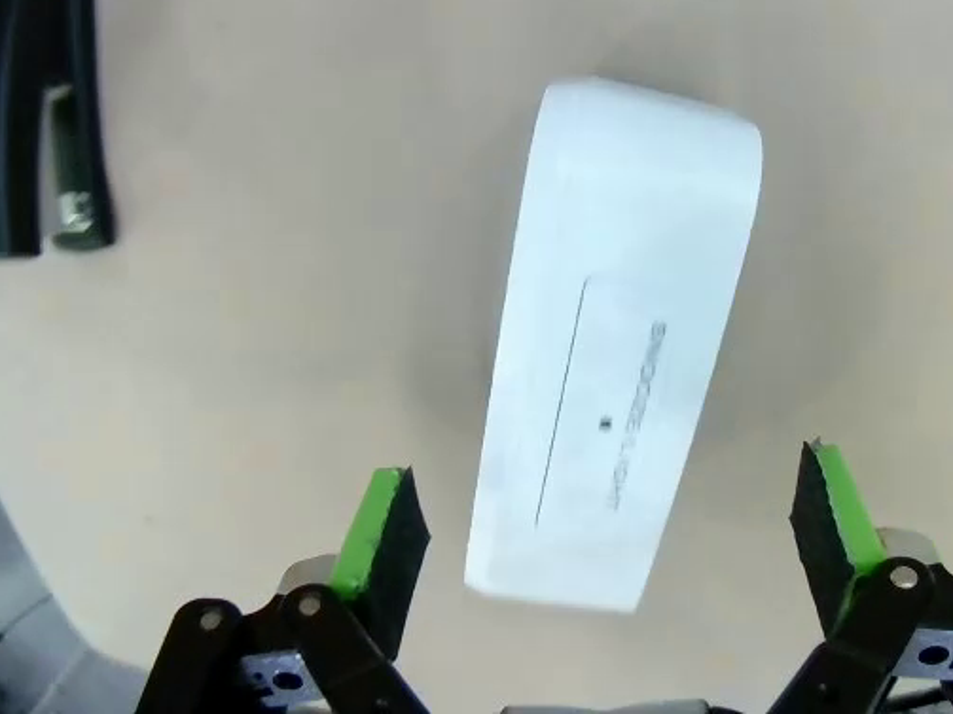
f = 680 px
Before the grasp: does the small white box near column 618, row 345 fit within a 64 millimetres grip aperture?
Yes.
